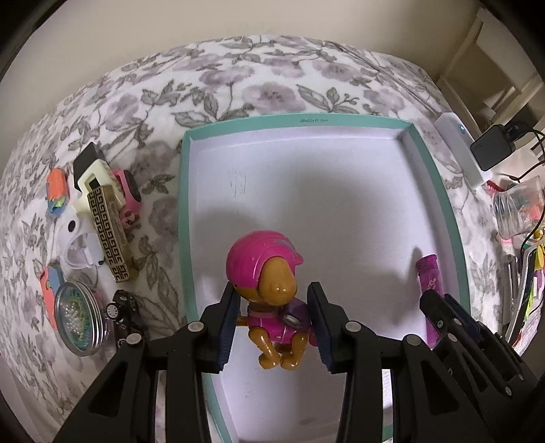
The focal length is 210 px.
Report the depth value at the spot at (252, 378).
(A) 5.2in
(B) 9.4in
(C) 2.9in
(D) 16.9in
A
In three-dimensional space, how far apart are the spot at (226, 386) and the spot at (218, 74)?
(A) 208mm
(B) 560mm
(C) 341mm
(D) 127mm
C
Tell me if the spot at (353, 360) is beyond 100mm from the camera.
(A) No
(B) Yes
A
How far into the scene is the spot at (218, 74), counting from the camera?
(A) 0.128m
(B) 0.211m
B
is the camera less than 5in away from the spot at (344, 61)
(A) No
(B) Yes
A
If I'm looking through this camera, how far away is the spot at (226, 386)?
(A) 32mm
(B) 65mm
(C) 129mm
C
